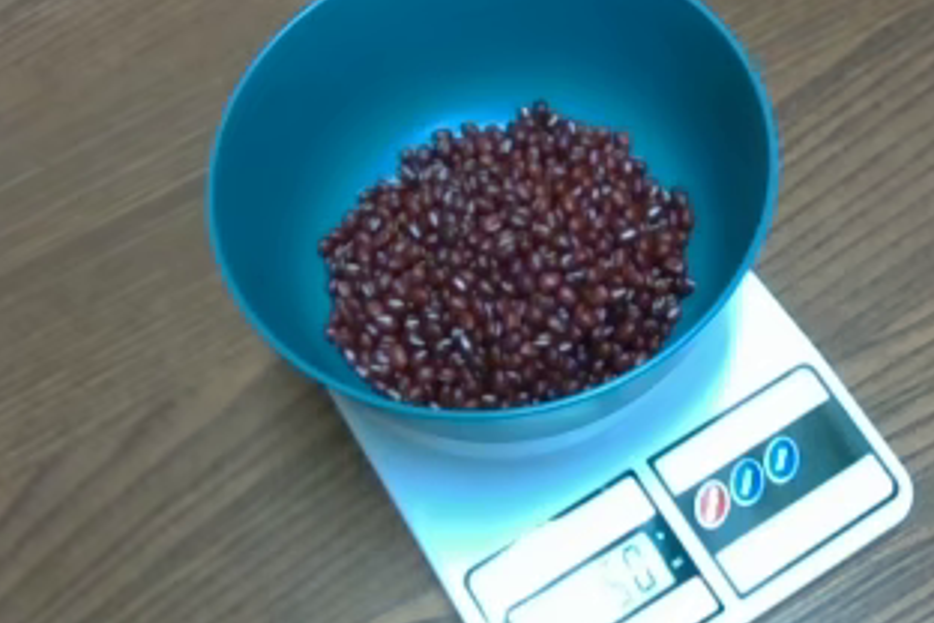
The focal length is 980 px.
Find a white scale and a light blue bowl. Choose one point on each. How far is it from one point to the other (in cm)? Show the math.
White scale: pixel (654, 555), depth ≈ 32.2 cm
Light blue bowl: pixel (393, 76), depth ≈ 34.0 cm
Gap in the image plane ≈ 18.8 cm
Depth gap = 34.0 - 32.2 = 1.8 cm
Straight-line distance = sqrt(gap in the image plane^2 + depth gap^2) = sqrt(18.8^2 + 1.8^2) = 18.9 cm
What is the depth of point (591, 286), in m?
0.32
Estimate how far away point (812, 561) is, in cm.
32.2
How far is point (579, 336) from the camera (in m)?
0.31
